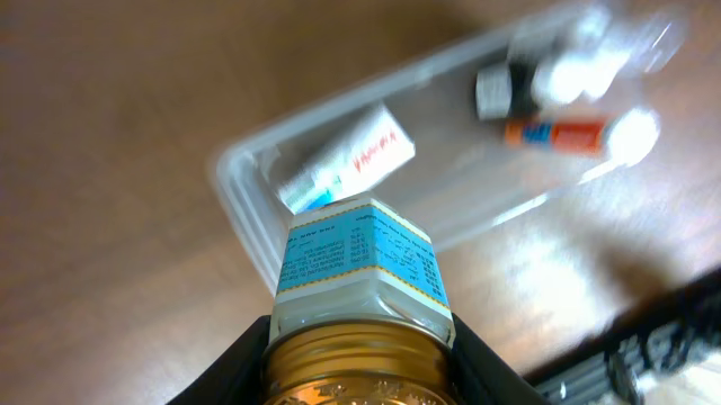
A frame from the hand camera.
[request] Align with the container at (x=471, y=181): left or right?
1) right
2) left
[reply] 1)
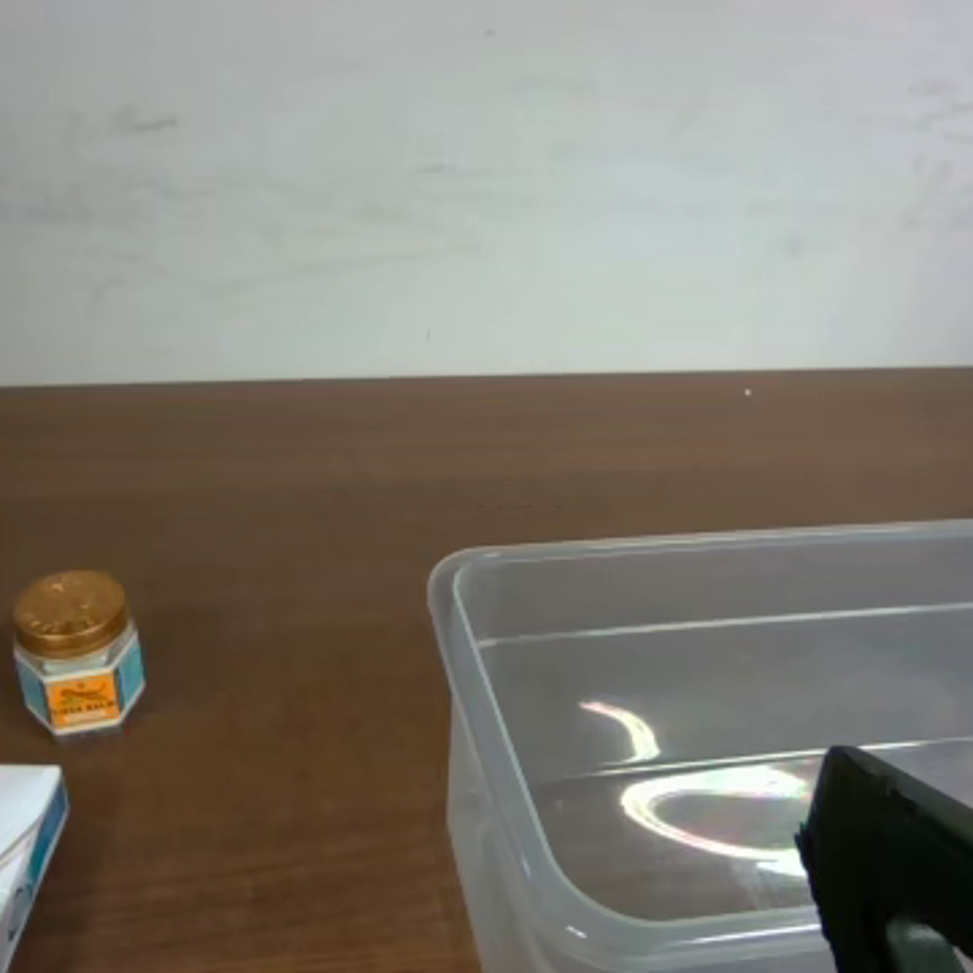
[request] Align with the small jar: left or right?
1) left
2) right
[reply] 1)
